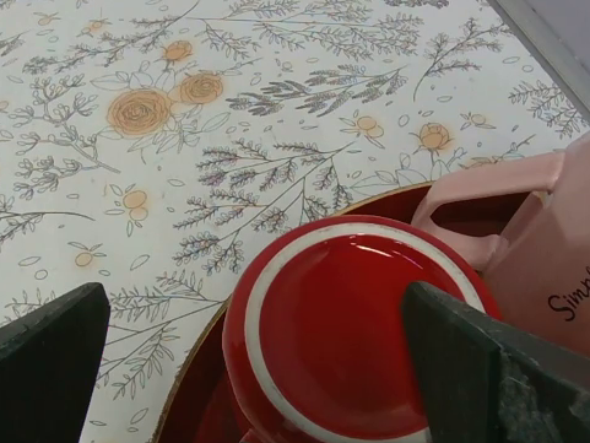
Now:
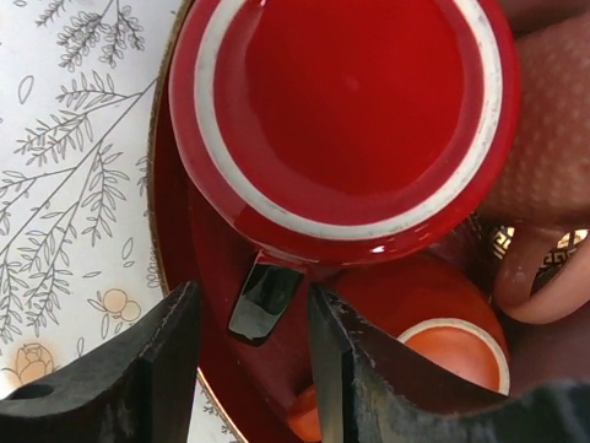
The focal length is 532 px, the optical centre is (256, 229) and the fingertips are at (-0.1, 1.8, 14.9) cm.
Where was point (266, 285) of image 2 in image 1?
out of view
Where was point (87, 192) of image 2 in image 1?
[136, 354]
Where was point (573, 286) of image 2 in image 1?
out of view
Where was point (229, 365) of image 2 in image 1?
out of view
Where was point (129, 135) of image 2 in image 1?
[191, 327]
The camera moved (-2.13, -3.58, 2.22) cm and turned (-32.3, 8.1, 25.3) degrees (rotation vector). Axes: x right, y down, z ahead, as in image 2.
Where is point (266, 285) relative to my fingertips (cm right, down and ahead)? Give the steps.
Same point in image 1: out of view, so can't triangulate
Depth by eye: about 15.9 cm
Right of the camera = (x - centre x) * depth / focal length = (266 - 256) * 15.9 / 532 = 0.3 cm
Down from the camera = (y - centre y) * depth / focal length = (285 - 229) * 15.9 / 532 = 1.7 cm
Offset = (right, down, depth) - fingertips = (0.3, 1.7, 15.9) - (-0.1, 1.8, 14.9) = (0.4, -0.1, 1.0) cm
Is that point where the fingertips would close? maybe
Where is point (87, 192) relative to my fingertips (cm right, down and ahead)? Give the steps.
Same point in image 1: (136, 354)
Lens distortion: small
Corrected for the turn = (136, 354) rotated by (32.3, -8.1, -25.3) degrees = (55, 114)
Shift in y = 114 - 192 = -78 px
Pixels from centre = 114 - 229 = -115 px
Depth = (focal length * move down - pixels from centre * move ahead) / shift = (532 * (-3.58) - (-115) * 2.22) / (-78) = (-1904.56 - (-255.3)) / (-78) = -1649.26 / (-78) = 21.1 cm
Right of the camera = (x - centre x) * depth / focal length = (87 - 256) * 21.1 / 532 = -6.7 cm
Down from the camera = (y - centre y) * depth / focal length = (192 - 229) * 21.1 / 532 = -1.5 cm
Offset = (right, down, depth) - fingertips = (-6.7, -1.5, 21.1) - (-0.1, 1.8, 14.9) = (-6.6, -3.3, 6.2) cm
Is that point where the fingertips would close? no
